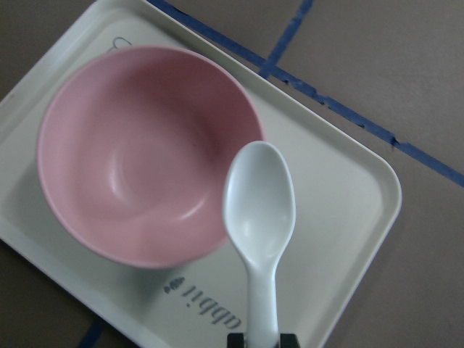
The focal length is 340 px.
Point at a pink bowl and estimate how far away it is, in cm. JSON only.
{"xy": [143, 132], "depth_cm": 25.6}
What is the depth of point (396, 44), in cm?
31.0
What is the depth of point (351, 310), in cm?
25.8
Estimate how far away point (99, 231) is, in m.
0.21
